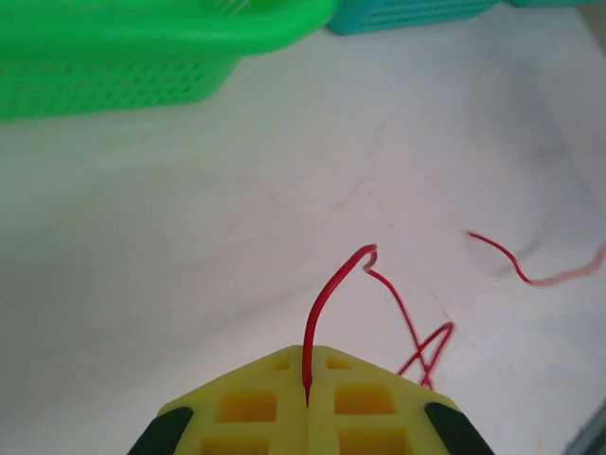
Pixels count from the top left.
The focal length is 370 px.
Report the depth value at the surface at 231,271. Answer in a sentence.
The distance between the lens and the surface at 231,271 is 20.4 centimeters.
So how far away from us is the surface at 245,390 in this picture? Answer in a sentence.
Seen from the camera, the surface at 245,390 lies at a depth of 7.2 centimeters.
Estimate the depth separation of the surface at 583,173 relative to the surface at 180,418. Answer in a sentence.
The depth gap between the surface at 180,418 and the farther surface at 583,173 is 31.4 centimeters.
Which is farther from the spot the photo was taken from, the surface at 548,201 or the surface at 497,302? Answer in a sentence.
Between the surface at 497,302 and the surface at 548,201, the one that lies farther from the camera is the surface at 548,201.
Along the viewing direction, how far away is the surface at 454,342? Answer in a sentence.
The camera depth at the surface at 454,342 is 24.9 centimeters.
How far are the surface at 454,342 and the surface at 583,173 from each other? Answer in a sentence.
From the surface at 454,342 to the surface at 583,173 it is 25.8 centimeters.
